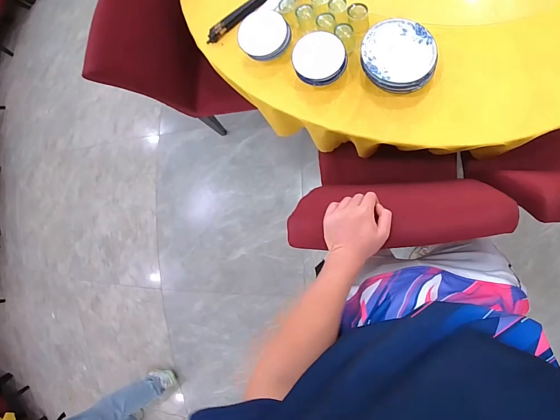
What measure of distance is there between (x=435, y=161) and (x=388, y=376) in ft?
2.742

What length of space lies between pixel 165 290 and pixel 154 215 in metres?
0.384

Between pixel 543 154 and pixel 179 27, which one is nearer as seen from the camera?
pixel 543 154

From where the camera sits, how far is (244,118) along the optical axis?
1599 millimetres

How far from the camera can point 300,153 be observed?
1.548 m

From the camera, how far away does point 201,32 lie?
0.856 metres

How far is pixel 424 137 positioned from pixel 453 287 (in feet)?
1.207

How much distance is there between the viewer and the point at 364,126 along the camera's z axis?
73.7 cm

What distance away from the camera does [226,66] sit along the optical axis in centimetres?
83.2

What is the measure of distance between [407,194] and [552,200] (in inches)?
11.04

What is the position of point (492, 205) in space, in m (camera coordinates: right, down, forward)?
(0.379, -0.010, 0.537)

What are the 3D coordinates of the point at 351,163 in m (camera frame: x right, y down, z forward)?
(0.213, -0.142, 1.022)

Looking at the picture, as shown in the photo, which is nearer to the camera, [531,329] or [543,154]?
[531,329]

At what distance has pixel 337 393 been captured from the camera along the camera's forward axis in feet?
0.889

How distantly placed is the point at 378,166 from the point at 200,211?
3.282 ft

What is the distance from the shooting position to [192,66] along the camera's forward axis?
107.7cm

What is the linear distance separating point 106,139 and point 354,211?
180.7 centimetres

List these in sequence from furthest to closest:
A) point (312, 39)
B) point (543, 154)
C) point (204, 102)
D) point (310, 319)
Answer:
point (204, 102)
point (543, 154)
point (312, 39)
point (310, 319)

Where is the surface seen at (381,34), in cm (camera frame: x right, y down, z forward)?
(19.5, -38.5, 65.9)

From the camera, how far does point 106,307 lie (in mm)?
1863

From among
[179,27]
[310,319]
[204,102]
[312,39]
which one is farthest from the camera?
[204,102]

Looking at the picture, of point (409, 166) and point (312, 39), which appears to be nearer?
point (312, 39)

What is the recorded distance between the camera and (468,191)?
22.46 inches
